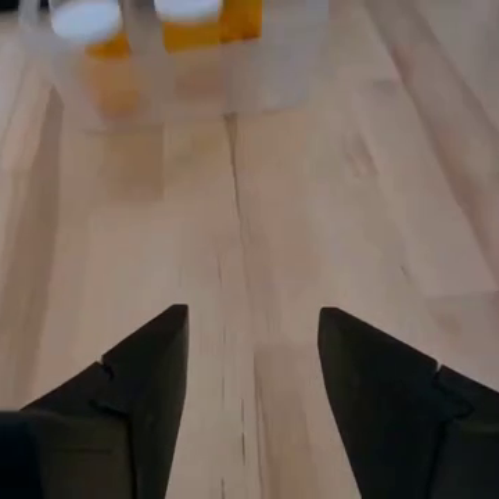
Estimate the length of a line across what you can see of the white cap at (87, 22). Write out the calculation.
Real size ≈ 4.3 cm
Opposite edges: (51, 22), (121, 22)
Size in pixels = 121 - 51 = 70 px
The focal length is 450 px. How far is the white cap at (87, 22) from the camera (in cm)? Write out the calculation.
Distance from the camera = focal length × real size / size in pixels = 450 × 4.3 / 70 = 27.6 cm
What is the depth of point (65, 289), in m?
0.250
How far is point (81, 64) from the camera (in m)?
0.281
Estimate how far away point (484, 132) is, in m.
0.305
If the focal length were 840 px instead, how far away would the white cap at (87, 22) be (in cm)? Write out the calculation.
Distance from the camera = focal length × real size / size in pixels = 840 × 4.3 / 70 = 51.6 cm
